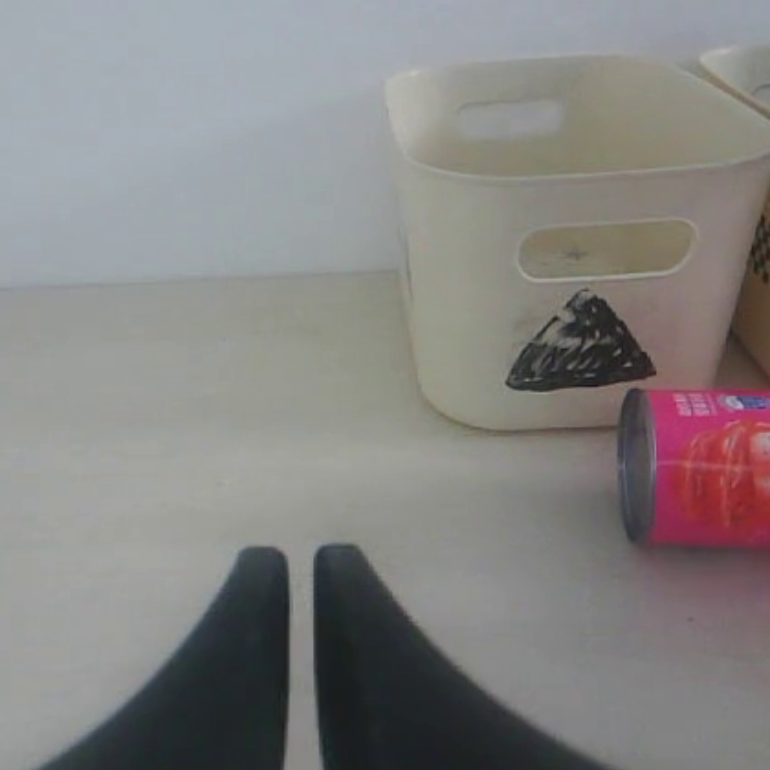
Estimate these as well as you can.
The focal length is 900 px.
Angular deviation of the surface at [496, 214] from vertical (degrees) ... 10
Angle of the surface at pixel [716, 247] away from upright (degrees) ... 8
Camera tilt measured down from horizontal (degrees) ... 30
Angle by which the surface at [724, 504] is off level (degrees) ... 82
